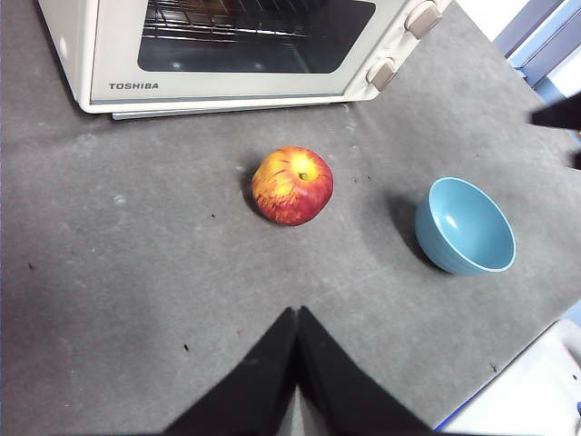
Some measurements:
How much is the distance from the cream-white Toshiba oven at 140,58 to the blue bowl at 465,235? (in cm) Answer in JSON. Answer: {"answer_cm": 41.1}
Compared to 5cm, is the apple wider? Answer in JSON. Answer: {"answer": true}
